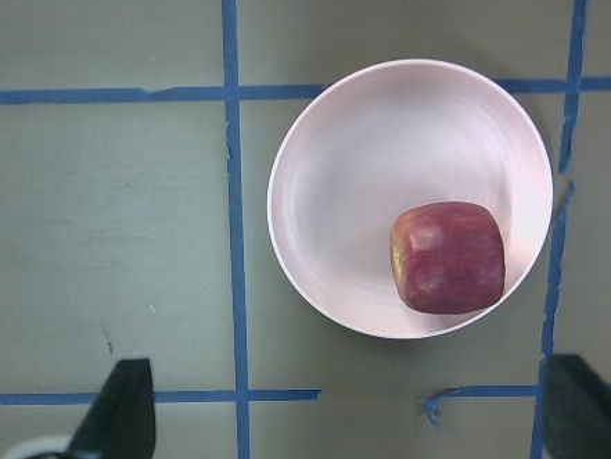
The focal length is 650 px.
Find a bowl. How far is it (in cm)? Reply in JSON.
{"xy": [406, 133], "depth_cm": 45.6}
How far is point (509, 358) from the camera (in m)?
0.51
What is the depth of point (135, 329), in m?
0.50
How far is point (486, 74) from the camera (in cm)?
45.0
